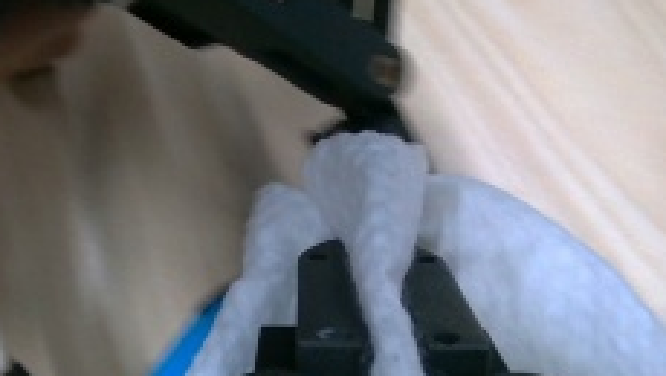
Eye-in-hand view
Find the distance between pixel (629, 244) and the camera.
Answer:
15 cm.
Depth-wise, how much farther is pixel (233, 82) than the white wipe @ (386, 334)?
Answer:
9 cm.
Checking: how far is pixel (131, 47) from my camera right now?
Answer:
17 cm.
How far from the camera would you say pixel (377, 1) is?
Answer:
12 cm.
Distance from camera: which is greater, pixel (374, 50) or pixel (606, 169)?
Answer:
Pixel (606, 169).
Can you estimate how far pixel (629, 244) is from the white wipe @ (386, 334)?
Answer:
10 cm.
How far back from the lens is pixel (644, 105)?
Answer:
17 cm.
